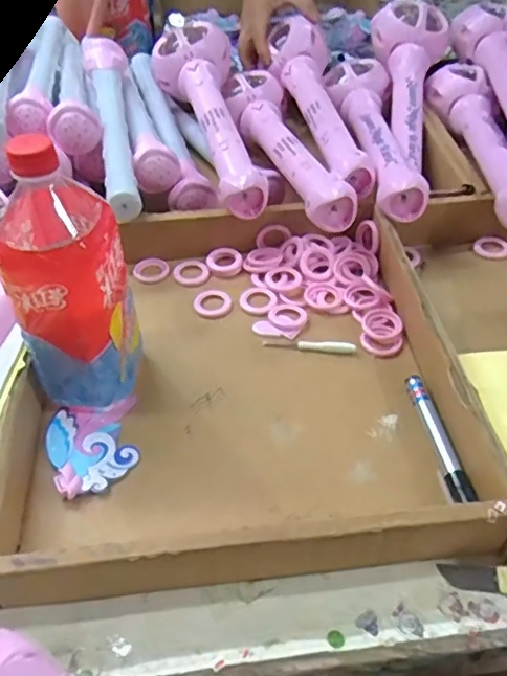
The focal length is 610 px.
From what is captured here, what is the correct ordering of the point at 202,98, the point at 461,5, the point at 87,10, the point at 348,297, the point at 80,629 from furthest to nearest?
the point at 461,5 > the point at 87,10 > the point at 202,98 > the point at 348,297 > the point at 80,629

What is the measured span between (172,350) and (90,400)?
9.5 centimetres

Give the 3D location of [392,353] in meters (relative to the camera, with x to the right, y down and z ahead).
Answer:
(0.126, 0.014, 0.553)

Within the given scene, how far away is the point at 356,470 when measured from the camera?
1.544 ft

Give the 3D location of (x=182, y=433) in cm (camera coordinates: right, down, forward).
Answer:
(-5.8, 7.9, 49.6)

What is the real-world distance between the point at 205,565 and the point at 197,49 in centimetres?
60.8

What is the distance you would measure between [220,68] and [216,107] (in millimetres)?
88

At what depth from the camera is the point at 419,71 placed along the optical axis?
770mm

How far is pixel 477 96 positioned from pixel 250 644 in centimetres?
67.7

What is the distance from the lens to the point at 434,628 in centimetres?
39.0

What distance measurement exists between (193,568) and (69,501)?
10.8cm

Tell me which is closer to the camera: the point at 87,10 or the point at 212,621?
the point at 212,621

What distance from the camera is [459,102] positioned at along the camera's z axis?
0.762 m

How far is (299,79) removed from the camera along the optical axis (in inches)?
30.26

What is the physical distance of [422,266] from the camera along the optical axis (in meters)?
0.635

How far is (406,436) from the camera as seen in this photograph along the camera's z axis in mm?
488

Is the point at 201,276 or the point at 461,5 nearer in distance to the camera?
the point at 201,276

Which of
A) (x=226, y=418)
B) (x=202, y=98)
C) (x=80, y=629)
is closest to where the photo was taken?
(x=80, y=629)

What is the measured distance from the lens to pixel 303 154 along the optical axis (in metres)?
0.656

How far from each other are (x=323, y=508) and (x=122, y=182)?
370 millimetres

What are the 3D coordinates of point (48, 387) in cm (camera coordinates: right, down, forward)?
(-17.1, 4.2, 50.4)

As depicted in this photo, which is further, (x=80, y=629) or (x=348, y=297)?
(x=348, y=297)

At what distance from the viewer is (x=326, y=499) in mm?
452
